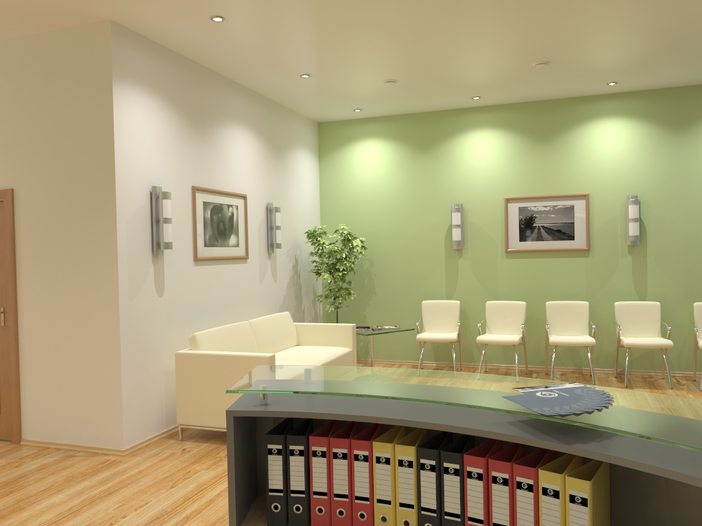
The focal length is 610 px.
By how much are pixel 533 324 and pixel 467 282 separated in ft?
3.18

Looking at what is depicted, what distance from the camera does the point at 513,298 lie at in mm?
7672

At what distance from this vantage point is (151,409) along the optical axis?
5.01 metres

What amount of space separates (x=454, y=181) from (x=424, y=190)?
40 cm

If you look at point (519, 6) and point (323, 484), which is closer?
point (323, 484)

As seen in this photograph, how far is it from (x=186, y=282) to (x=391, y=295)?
338cm

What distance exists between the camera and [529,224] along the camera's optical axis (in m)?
7.58

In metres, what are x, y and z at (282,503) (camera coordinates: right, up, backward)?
(-0.21, -0.73, -1.83)

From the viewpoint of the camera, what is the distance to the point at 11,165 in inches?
197

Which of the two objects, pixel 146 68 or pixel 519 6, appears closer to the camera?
pixel 519 6

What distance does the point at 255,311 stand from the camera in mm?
6712

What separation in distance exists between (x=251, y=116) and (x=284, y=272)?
1.90 meters

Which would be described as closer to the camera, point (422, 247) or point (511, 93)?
point (511, 93)

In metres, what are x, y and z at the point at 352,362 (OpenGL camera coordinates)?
(0.02, -1.08, -6.56)

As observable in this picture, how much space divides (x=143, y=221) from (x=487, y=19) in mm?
3196

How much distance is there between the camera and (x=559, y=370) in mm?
7495

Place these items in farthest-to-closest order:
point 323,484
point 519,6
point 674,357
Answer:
point 674,357, point 519,6, point 323,484

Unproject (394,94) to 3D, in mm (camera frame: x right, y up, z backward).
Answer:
(506, 1958, -7072)

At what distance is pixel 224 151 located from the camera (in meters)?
6.15

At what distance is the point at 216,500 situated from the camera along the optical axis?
12.5 feet

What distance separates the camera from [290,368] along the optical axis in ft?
6.94

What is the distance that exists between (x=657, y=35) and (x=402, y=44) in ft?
7.23

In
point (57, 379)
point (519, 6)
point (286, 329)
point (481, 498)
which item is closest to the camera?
point (481, 498)
